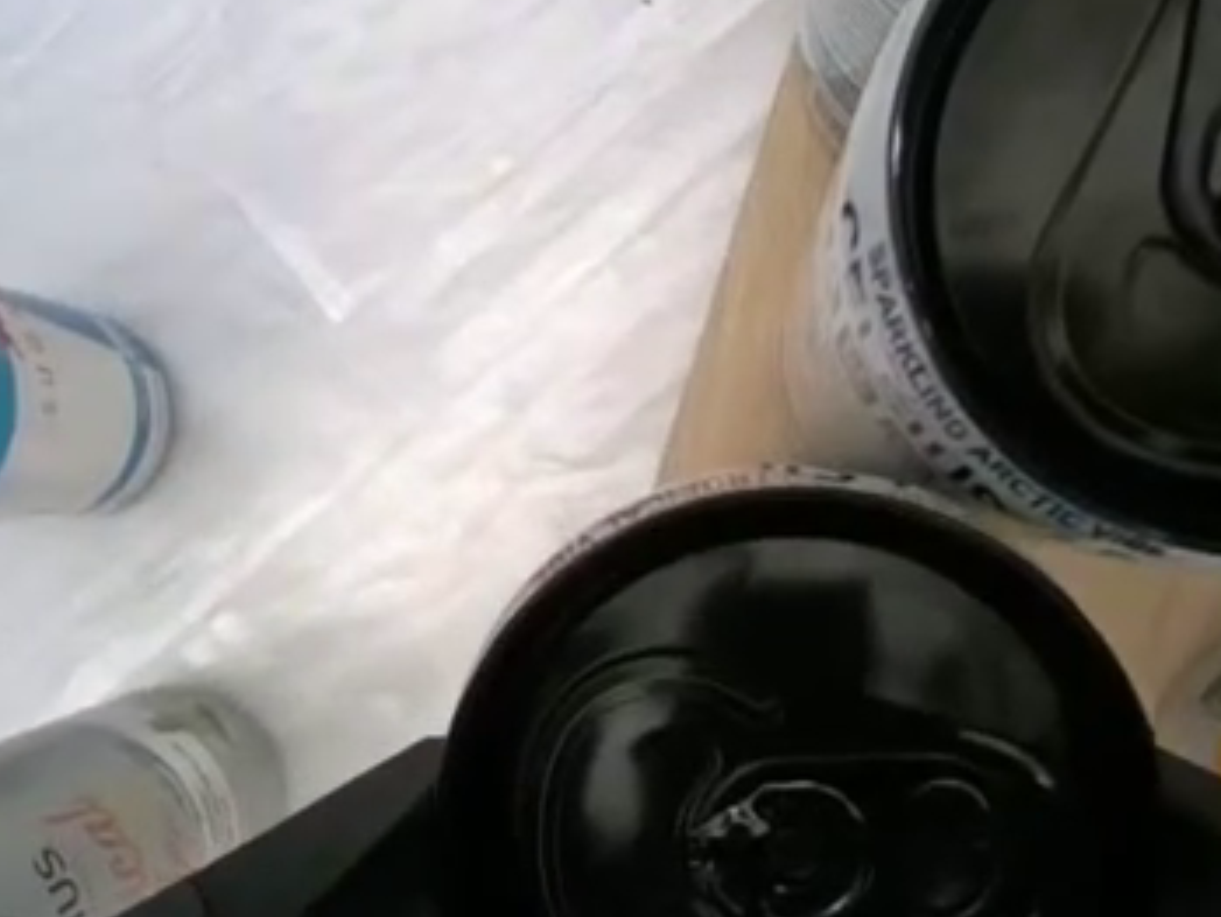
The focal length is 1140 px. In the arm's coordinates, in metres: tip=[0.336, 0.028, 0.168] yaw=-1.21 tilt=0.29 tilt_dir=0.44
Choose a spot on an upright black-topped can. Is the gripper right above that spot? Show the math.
Upright black-topped can: at (795, 817)
Spot straight below the gripper: (765, 782)
Offset right in the image ≈ 0.002 m
Offset up in the image ≈ 0.002 m
Image right, in the arm's axes = (cos(yaw), sin(yaw)) = (cos(-1.21), sin(-1.21)) = (0.353, -0.936)
Image up, in the arm's axes = (-sin(yaw), cos(yaw)) = (0.936, 0.353)
Move = offset right × image right + offset up × image up = 0.002 × (0.353, -0.936) + 0.002 × (0.936, 0.353) = (0.003, -0.001) m
Target = tip + move = (0.336, 0.028) + (0.003, -0.001) = (0.339, 0.027) m
Distance to move = √(0.003² + (-0.001)²) = 0.003 m
Lined up (within 0.02 m)? 0.003 < 0.02, so yes
